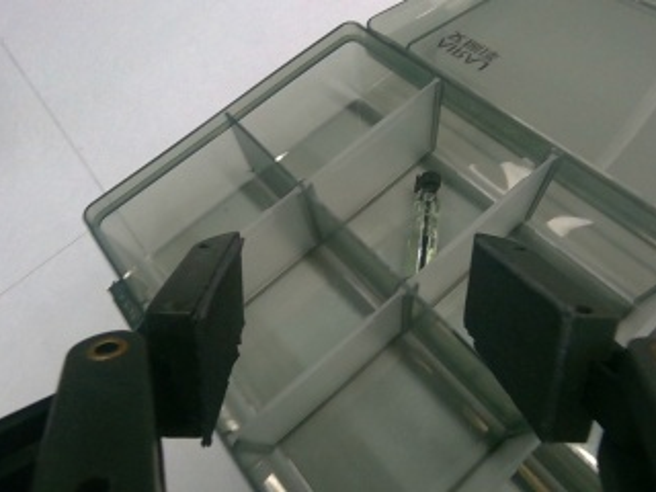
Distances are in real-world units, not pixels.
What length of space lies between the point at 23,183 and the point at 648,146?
287mm

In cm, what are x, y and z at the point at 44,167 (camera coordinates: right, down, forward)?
(-14.6, -4.1, 22.4)

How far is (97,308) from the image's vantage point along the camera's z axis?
184mm

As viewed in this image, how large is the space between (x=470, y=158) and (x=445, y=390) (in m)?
0.096

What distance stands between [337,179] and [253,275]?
1.83 inches

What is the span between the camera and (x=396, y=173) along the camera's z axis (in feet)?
0.608

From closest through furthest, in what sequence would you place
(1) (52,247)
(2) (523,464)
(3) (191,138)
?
1. (2) (523,464)
2. (3) (191,138)
3. (1) (52,247)

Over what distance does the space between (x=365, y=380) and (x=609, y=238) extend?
0.103m

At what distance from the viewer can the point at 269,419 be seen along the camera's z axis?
123 millimetres

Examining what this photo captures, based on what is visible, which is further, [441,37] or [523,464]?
[441,37]

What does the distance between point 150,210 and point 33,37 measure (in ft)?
0.652

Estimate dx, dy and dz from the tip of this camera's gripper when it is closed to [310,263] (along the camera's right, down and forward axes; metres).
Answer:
(-0.013, 0.000, 0.065)

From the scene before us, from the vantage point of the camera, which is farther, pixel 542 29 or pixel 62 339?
pixel 542 29

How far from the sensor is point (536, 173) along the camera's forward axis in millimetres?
136

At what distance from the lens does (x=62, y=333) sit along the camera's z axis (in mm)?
181

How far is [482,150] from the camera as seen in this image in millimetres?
190

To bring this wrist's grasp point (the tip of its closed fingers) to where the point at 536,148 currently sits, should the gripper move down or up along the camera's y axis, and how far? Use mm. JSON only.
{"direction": "up", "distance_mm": 38}

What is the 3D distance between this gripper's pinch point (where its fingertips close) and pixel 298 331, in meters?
0.062

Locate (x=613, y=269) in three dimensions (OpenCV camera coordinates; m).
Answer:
(0.102, 0.008, 0.161)

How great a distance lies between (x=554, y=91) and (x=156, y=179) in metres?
0.173

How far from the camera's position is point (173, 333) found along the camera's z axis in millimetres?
68

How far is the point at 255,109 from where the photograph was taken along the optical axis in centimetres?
17.3

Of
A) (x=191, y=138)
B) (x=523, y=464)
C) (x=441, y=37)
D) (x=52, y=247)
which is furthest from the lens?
(x=441, y=37)

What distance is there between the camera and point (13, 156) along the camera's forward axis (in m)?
0.230

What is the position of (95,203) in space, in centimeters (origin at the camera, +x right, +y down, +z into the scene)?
(-8.2, -1.5, 15.4)

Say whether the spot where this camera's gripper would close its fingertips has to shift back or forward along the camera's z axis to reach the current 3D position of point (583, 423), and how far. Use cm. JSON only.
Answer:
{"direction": "back", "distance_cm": 4.0}

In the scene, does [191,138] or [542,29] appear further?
[542,29]
